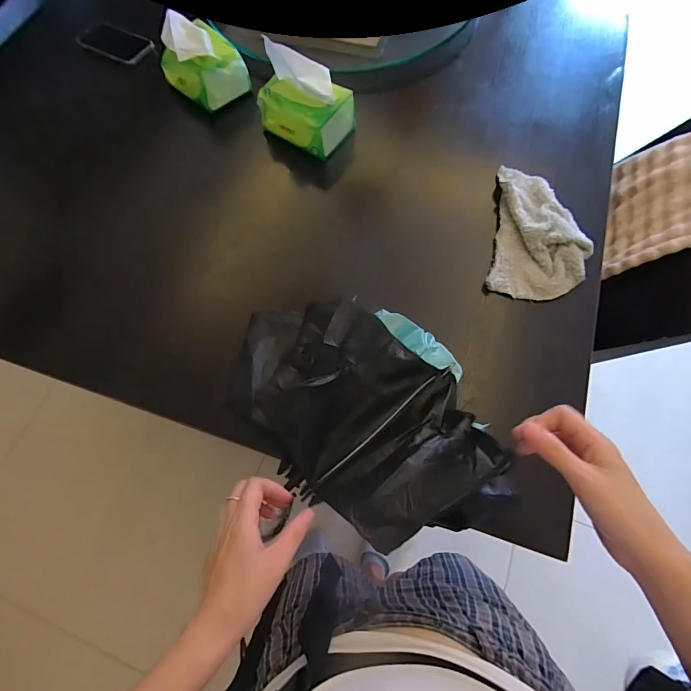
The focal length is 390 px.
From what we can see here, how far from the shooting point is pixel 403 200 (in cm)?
71.8

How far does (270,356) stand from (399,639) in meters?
0.321

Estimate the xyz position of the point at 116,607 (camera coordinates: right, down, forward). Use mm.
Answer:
(-861, 985, 1456)

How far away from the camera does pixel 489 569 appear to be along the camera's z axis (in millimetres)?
1141

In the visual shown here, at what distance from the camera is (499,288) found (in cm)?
55.0

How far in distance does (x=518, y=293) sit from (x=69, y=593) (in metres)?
1.758

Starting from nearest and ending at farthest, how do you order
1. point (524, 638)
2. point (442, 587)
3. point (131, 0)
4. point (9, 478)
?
point (524, 638) < point (442, 587) < point (9, 478) < point (131, 0)

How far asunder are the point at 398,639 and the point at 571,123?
0.825m

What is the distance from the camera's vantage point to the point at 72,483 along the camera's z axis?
4.585 ft

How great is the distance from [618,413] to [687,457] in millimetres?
231

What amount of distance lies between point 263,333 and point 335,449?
188mm

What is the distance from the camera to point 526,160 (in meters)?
0.659

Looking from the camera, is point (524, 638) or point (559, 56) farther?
point (559, 56)

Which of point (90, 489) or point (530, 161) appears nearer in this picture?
point (530, 161)

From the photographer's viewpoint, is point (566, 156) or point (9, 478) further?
point (9, 478)

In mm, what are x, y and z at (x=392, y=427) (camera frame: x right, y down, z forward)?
(52, 89, 422)

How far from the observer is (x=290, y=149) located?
687 mm

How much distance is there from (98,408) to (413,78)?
1449 mm

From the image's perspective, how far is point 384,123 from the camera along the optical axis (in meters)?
0.704

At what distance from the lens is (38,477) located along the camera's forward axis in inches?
52.01

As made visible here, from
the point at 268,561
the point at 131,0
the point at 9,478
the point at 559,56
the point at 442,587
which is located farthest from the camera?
the point at 131,0

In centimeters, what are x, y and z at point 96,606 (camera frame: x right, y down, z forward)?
(-90.9, 95.2, 141.3)

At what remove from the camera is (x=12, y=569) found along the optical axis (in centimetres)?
126.9
